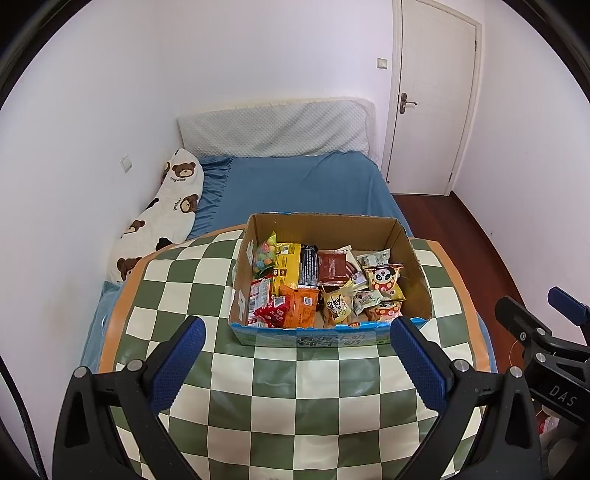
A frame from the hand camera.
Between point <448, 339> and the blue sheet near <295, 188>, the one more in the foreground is point <448, 339>.
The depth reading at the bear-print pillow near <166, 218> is 111 cm.
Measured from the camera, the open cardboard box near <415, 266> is 41 cm away.
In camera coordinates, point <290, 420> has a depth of 32 cm.
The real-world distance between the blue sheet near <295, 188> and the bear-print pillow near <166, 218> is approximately 79 cm.
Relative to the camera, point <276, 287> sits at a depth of 45 cm.
